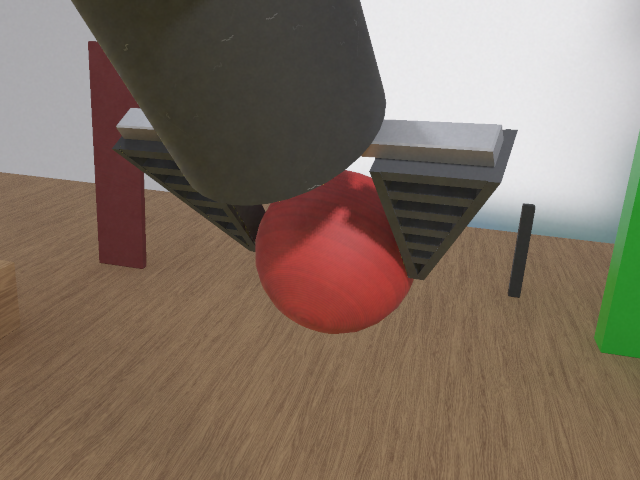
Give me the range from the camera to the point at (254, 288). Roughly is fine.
10 feet
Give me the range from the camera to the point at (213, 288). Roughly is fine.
9 feet
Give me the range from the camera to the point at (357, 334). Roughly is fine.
8 feet
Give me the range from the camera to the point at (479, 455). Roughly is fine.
6 feet
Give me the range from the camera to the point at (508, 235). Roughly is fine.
13 feet
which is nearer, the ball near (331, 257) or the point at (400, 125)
The point at (400, 125)
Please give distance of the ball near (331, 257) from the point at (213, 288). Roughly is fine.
9 feet
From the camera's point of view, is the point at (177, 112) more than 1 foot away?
No
